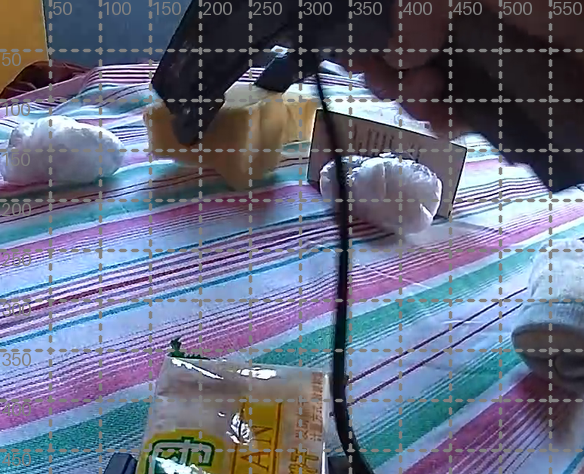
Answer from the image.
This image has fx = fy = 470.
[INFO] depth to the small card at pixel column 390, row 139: 27.7 cm
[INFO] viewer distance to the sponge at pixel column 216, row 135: 27.1 cm
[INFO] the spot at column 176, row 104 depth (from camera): 20.1 cm
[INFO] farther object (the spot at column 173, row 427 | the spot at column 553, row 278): The spot at column 553, row 278
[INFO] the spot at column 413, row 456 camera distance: 12.8 cm
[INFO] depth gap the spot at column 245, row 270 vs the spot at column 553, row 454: 6.8 cm
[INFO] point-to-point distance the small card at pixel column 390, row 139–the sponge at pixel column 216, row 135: 10.3 cm
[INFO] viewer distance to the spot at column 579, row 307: 15.3 cm
